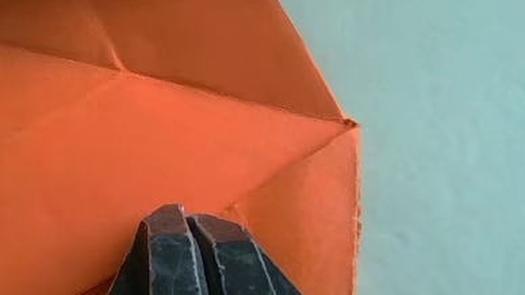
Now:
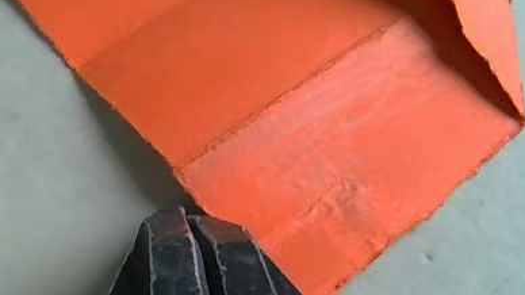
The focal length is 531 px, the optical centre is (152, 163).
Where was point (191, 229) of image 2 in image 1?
on the gripper
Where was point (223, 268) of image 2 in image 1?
on the gripper
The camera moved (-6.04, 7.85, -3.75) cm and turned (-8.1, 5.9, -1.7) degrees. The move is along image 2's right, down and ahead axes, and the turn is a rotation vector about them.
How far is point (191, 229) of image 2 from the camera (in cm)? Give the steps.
Same point in image 1: it moves with the camera, so can't triangulate
Estimated depth: about 9.0 cm
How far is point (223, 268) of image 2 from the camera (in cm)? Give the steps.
Same point in image 1: it moves with the camera, so can't triangulate
Estimated depth: about 7.3 cm
